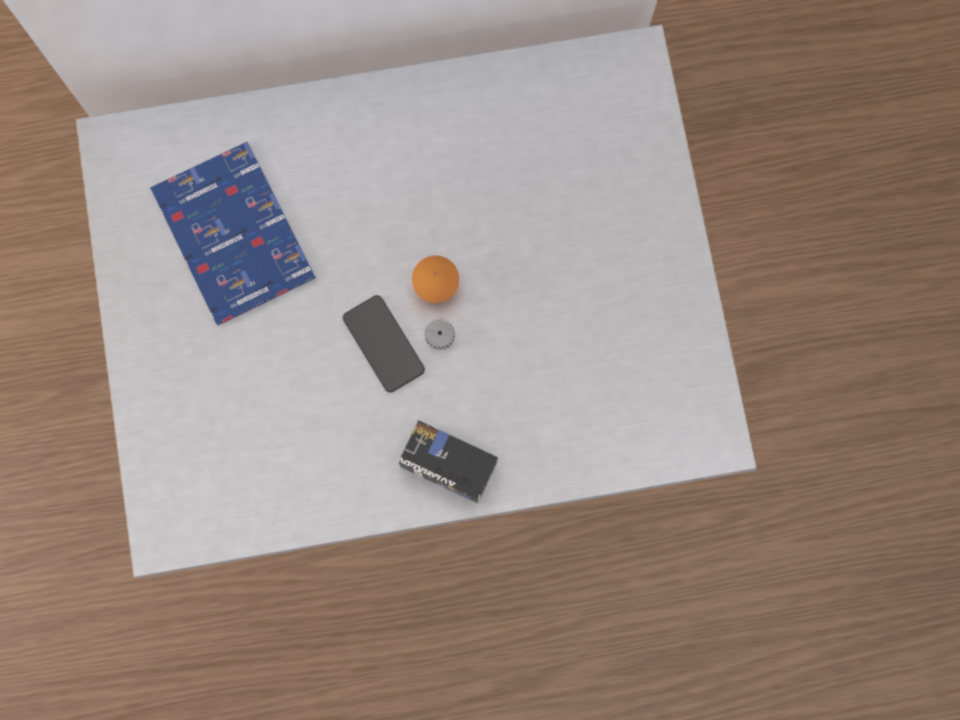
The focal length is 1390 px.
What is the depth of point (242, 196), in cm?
218.5
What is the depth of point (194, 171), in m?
2.192
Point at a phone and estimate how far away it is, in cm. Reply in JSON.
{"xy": [383, 343], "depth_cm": 214.5}
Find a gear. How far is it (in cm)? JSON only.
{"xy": [439, 339], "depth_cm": 213.4}
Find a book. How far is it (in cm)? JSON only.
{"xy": [232, 233], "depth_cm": 217.4}
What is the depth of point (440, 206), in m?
2.195
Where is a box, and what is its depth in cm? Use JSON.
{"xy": [448, 461], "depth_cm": 204.7}
